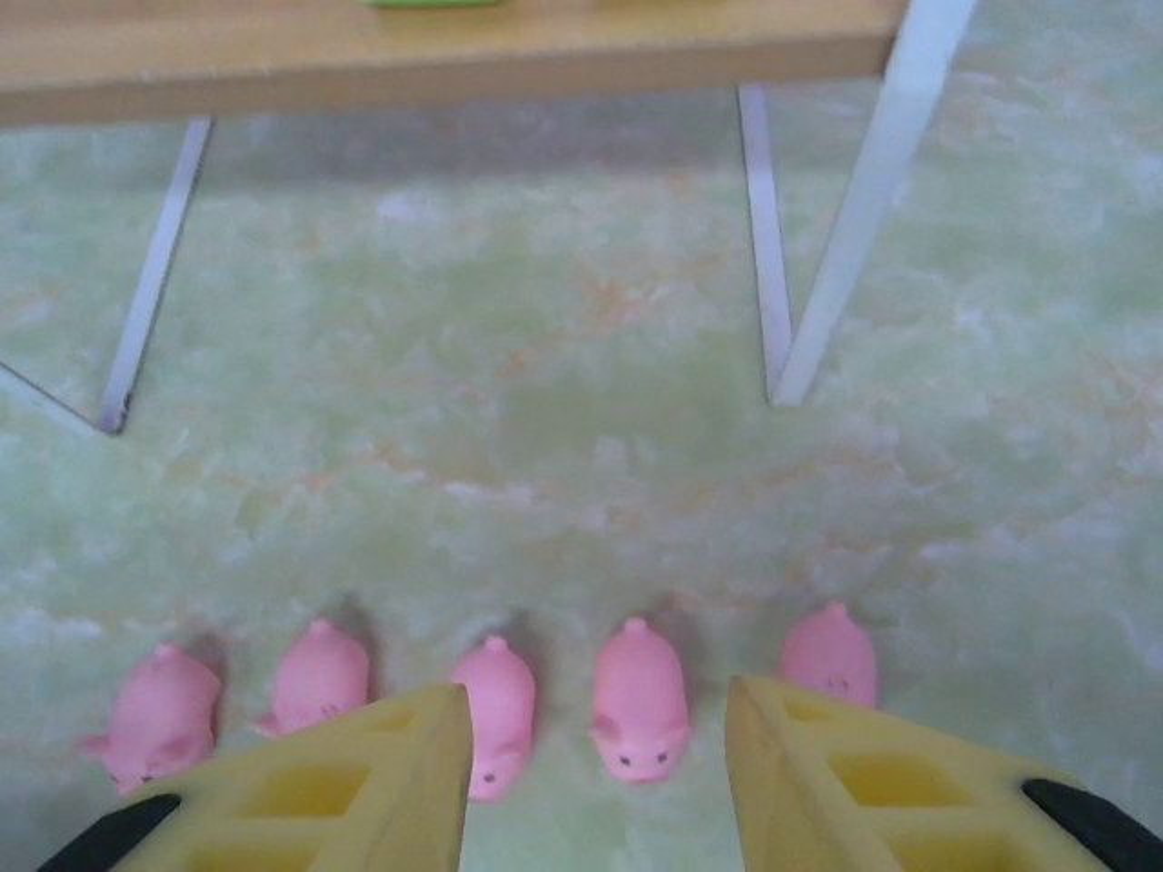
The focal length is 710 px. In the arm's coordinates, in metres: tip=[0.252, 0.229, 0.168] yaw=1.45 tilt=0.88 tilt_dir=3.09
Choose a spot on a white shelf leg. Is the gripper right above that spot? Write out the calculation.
White shelf leg: at (934, 26)
Going straight down, the gripper lands at: (640, 744)
Offset right in the image ≈ 0.065 m
Offset up in the image ≈ 0.114 m
Image right, in the arm's axes = (cos(yaw), sin(yaw)) = (cos(1.45), sin(1.45)) = (0.121, 0.993)
Image up, in the arm's axes = (-sin(yaw), cos(yaw)) = (-0.993, 0.121)
Move = offset right × image right + offset up × image up = 0.065 × (0.121, 0.993) + 0.114 × (-0.993, 0.121) = (-0.105, 0.078) m
Target = tip + move = (0.252, 0.229) + (-0.105, 0.078) = (0.147, 0.307) m
Distance to move = √((-0.105)² + 0.078²) = 0.131 m
Lined up (within 0.02 m)? 0.131 ≥ 0.02, so no
